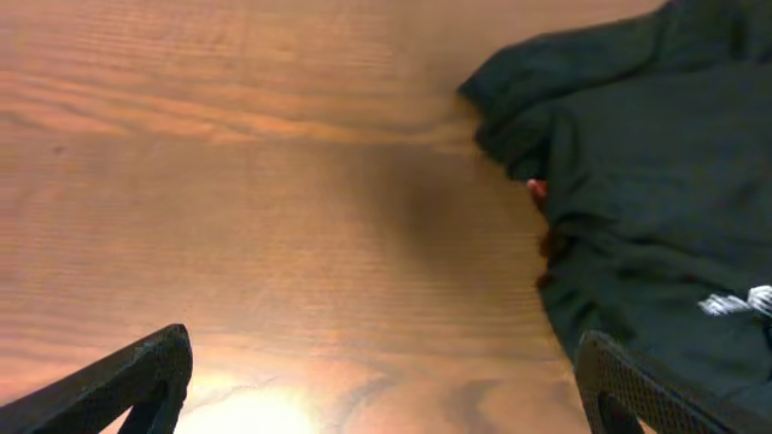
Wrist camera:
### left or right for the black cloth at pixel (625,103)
right

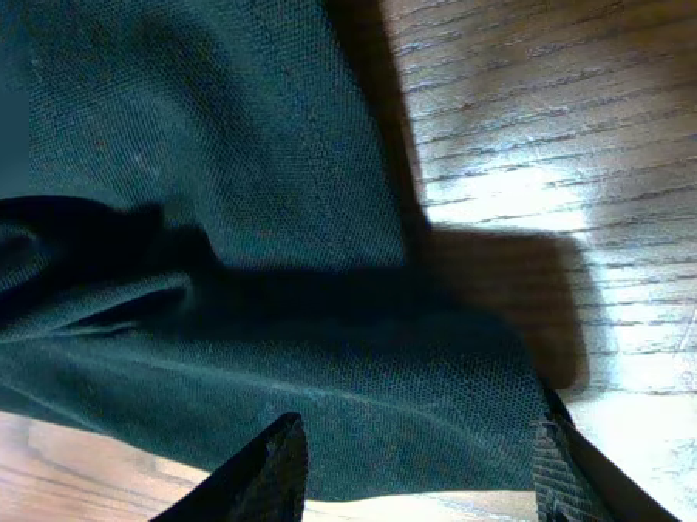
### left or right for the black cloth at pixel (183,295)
left

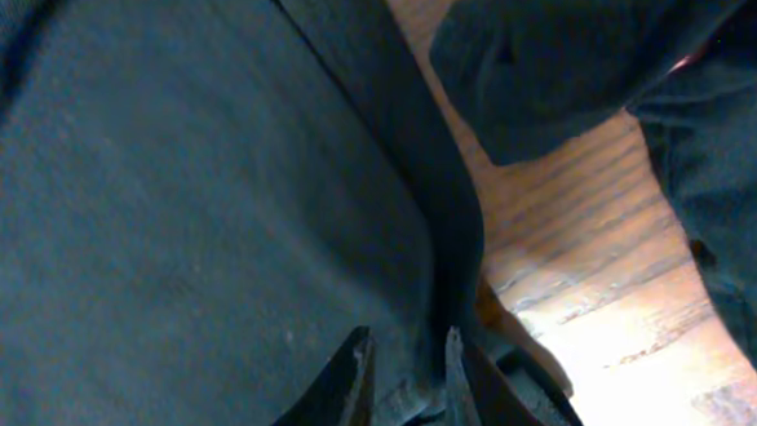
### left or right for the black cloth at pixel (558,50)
right

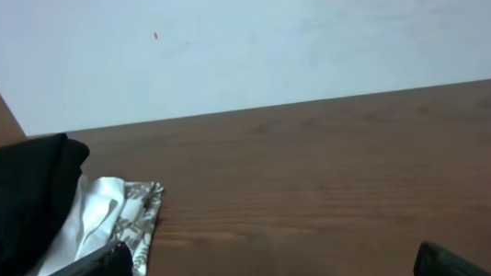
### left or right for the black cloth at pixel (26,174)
left

